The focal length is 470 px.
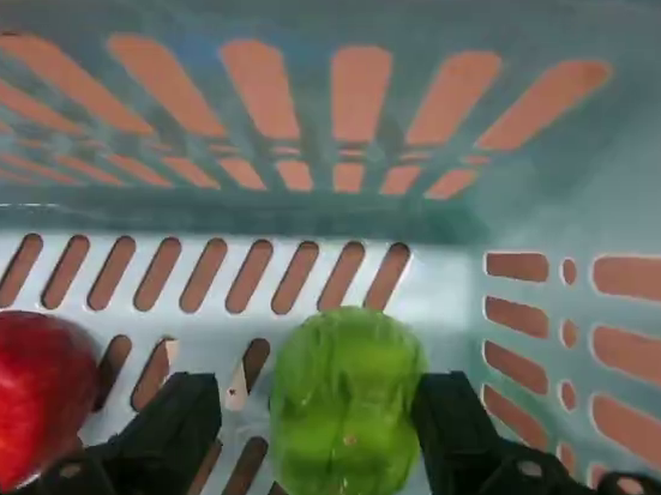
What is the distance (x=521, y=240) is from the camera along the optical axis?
16.8 centimetres

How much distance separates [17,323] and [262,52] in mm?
168

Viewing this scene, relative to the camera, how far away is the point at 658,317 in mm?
105

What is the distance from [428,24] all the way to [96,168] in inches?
5.46

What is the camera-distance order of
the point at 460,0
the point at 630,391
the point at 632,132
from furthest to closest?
1. the point at 630,391
2. the point at 632,132
3. the point at 460,0

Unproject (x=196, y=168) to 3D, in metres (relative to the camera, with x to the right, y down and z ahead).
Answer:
(-0.046, -0.027, 0.161)

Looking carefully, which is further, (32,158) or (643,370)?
(32,158)

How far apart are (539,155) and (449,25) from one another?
68 millimetres

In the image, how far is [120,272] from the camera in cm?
22.3

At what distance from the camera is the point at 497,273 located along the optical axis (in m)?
0.19

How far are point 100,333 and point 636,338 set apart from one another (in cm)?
21.6

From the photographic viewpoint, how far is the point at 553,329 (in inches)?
5.87

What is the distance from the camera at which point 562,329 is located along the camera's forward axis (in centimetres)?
14.4

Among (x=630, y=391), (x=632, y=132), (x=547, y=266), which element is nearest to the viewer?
(x=632, y=132)

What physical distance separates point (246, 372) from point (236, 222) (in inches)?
2.80

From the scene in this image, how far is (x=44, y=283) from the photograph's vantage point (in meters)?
0.22

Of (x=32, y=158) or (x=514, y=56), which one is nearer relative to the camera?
(x=514, y=56)

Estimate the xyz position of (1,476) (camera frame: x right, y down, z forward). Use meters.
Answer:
(-0.113, 0.079, 0.165)

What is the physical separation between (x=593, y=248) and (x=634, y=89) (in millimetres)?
58

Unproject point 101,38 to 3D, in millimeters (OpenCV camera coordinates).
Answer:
(-38, -35, 77)

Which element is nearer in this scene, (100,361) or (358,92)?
(358,92)

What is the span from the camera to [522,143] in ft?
0.39

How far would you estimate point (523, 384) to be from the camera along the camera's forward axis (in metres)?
0.17
